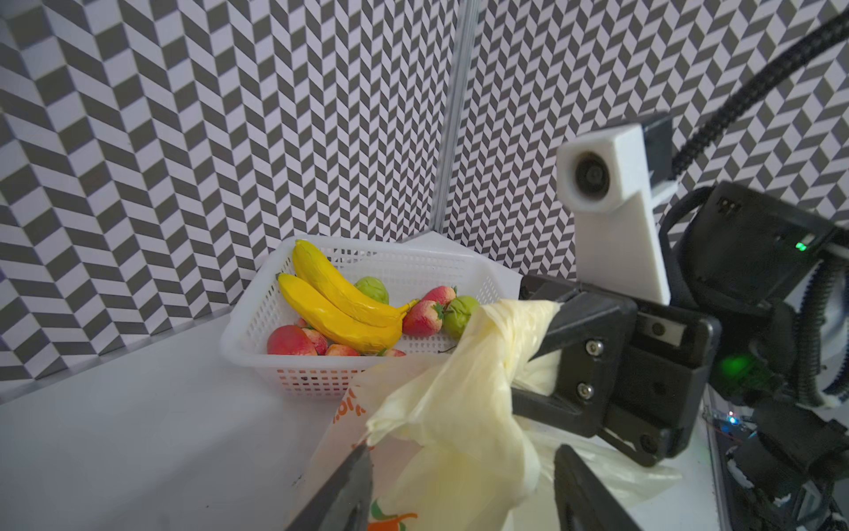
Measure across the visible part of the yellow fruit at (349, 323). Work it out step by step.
Physical size ≈ 16.3 cm
Edges: (283, 296), (396, 342)
Size in the image = √((396 - 283)² + (342 - 296)²) = 122 px
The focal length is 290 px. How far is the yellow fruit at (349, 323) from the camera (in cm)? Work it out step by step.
Distance from the camera = focal length · physical size / size in the image = 290 · 16.3 / 122 = 38.7 cm
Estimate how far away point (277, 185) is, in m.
0.484
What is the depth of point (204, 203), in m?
0.411
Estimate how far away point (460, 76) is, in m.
0.705
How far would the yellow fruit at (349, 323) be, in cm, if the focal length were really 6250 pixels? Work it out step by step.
Distance from the camera = focal length · physical size / size in the image = 6250 · 16.3 / 122 = 835.0 cm
